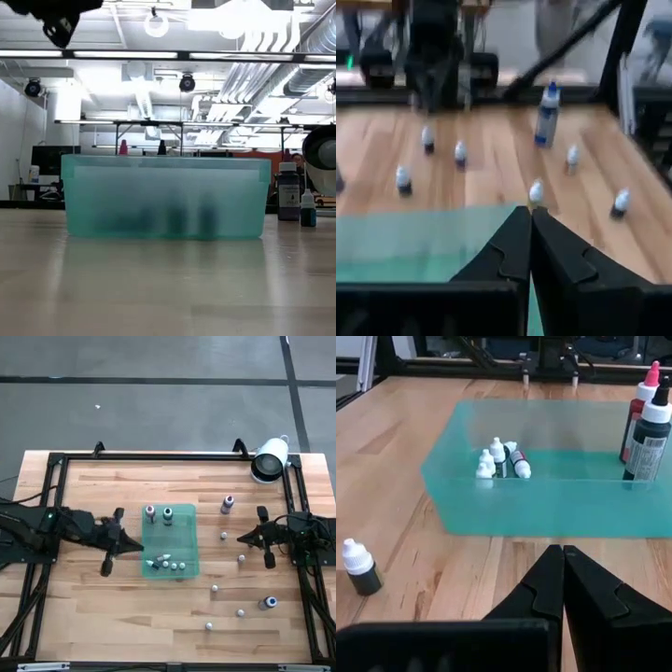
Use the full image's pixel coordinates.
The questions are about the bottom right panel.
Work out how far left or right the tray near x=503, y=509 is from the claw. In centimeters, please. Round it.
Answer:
4 cm left
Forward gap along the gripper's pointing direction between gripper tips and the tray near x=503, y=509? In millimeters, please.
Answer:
Approximately 146 mm
